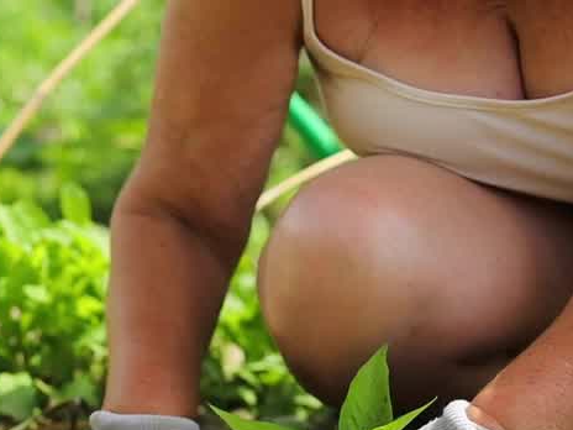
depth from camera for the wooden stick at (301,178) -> 178.1 cm
